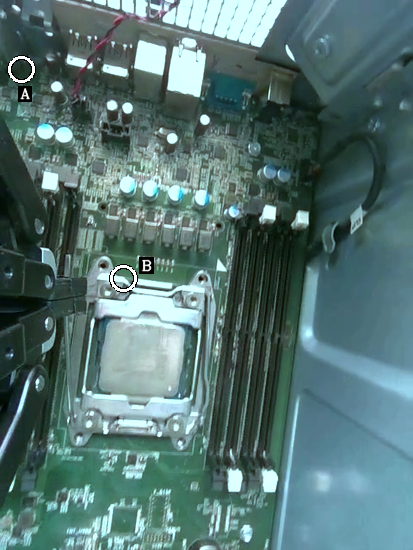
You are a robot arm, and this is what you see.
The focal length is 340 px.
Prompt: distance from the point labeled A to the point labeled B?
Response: 124 mm

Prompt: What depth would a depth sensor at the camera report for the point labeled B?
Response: 184 mm

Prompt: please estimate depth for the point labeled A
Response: 180 mm

